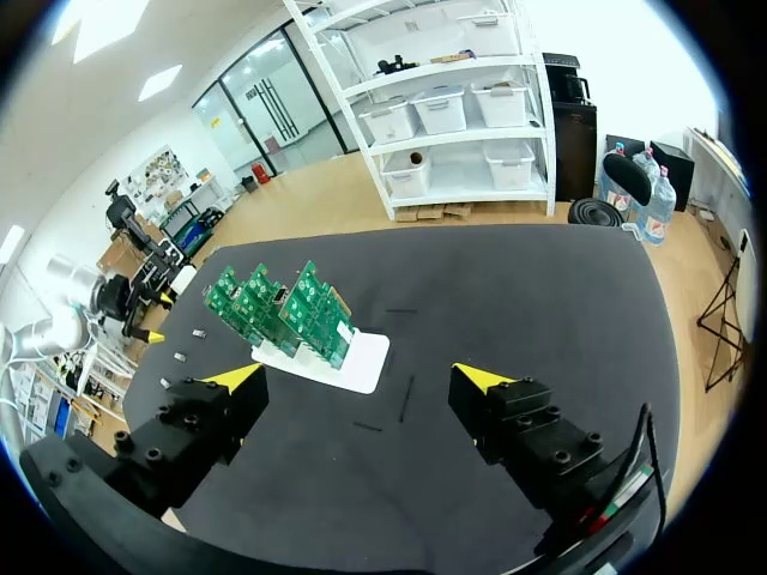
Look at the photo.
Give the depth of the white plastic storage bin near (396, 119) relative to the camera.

From where the picture was taken, the white plastic storage bin near (396, 119) is about 1.22m away.

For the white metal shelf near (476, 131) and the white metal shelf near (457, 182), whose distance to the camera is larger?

Of the white metal shelf near (476, 131) and the white metal shelf near (457, 182), the more remote from the camera is the white metal shelf near (457, 182).

